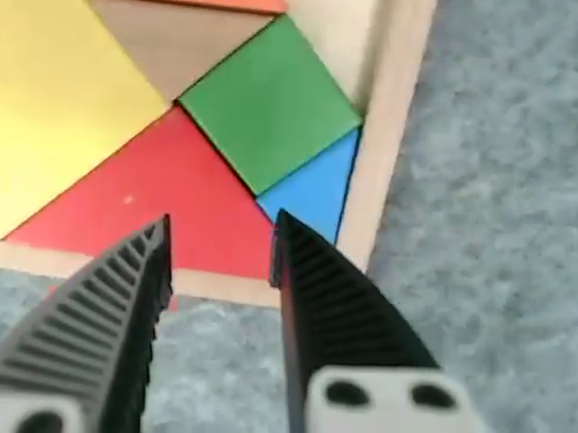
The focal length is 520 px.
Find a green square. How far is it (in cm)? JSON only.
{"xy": [270, 105], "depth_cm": 13.7}
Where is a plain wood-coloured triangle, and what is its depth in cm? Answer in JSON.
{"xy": [175, 42], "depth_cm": 13.5}
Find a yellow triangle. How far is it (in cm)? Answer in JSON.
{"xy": [73, 98], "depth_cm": 14.2}
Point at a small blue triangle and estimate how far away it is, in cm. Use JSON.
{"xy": [310, 194], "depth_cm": 14.6}
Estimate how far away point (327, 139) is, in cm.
14.0
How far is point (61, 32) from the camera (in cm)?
13.6
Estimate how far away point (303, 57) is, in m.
0.133
